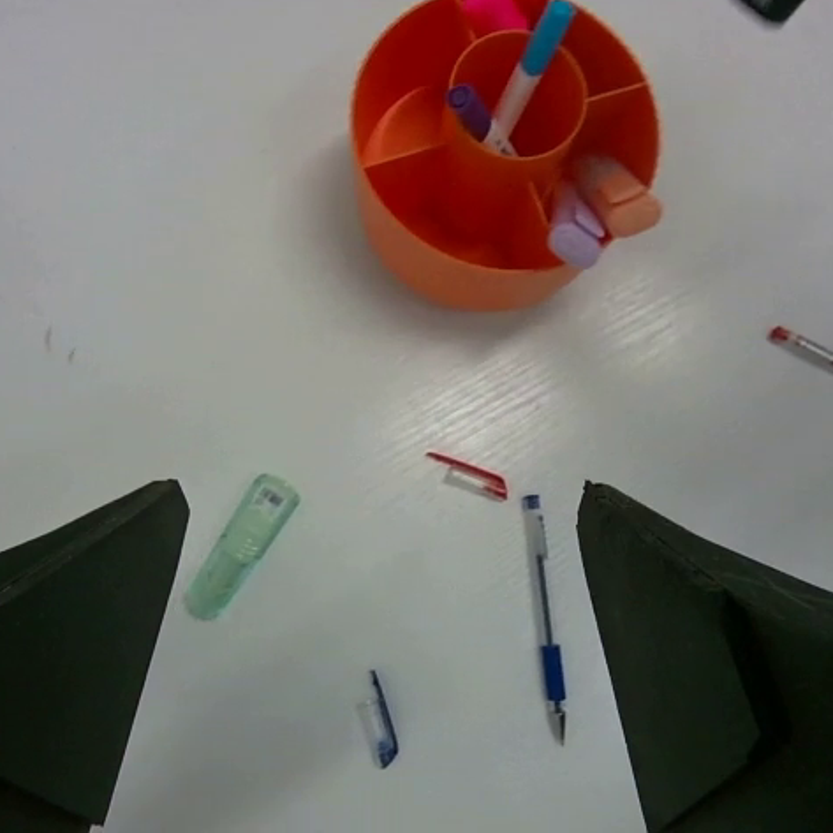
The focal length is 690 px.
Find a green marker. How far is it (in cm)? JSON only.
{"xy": [272, 499], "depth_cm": 37.7}
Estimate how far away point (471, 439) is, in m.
0.400
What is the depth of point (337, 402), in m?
0.399
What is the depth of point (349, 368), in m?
0.402
